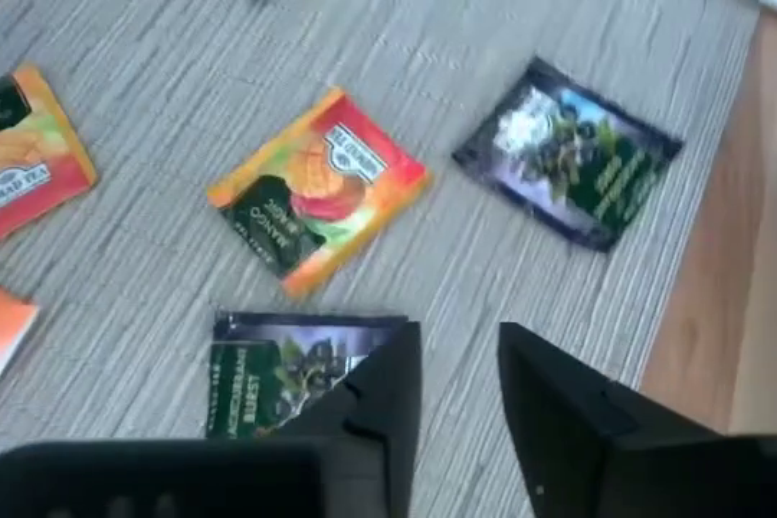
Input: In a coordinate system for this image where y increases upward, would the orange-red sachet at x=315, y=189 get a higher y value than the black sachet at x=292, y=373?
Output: yes
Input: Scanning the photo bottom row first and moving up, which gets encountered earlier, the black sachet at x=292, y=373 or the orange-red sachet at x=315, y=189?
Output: the black sachet
